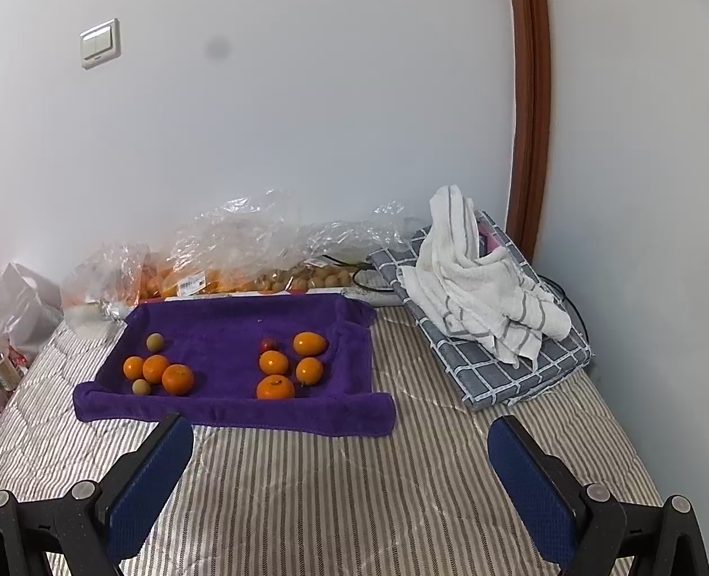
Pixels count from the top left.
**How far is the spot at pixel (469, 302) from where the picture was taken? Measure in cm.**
Close to 41.6 cm.

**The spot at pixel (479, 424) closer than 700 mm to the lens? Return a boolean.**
True

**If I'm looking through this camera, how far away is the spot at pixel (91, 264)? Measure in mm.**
Roughly 521 mm.

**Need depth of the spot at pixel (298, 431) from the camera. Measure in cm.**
The spot at pixel (298, 431) sits about 34.8 cm away.

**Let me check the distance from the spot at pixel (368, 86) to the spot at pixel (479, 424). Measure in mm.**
About 550 mm, straight-line.

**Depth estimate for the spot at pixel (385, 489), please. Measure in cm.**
Its depth is about 28.6 cm.

